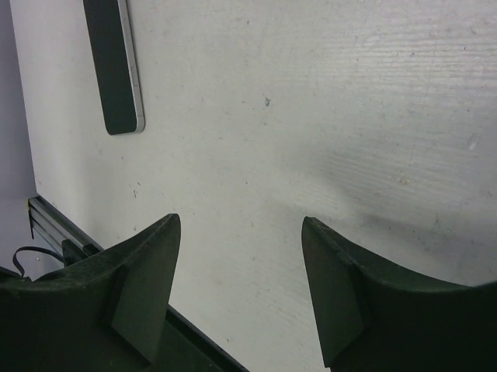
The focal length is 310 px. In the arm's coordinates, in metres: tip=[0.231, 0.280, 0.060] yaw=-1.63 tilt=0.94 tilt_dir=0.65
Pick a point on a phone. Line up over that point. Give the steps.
Phone: at (107, 15)
Going straight down, the gripper lands at: (302, 201)
Gap right in the picture ≈ -0.207 m
Gap up in the picture ≈ 0.145 m
Picture right, in the arm's axes = (cos(yaw), sin(yaw)) = (cos(-1.63), sin(-1.63)) = (-0.059, -0.998)
Picture up, in the arm's axes = (-sin(yaw), cos(yaw)) = (0.998, -0.059)
Move = gap right * picture right + gap up * picture up = -0.207 * (-0.059, -0.998) + 0.145 * (0.998, -0.059) = (0.157, 0.198) m
Goal = tip + move = (0.231, 0.280) + (0.157, 0.198) = (0.388, 0.478) m
Length of the move = sqrt(0.157^2 + 0.198^2) = 0.253 m
Lined up before the move (within 0.02 m)? 0.253 >= 0.02, so no
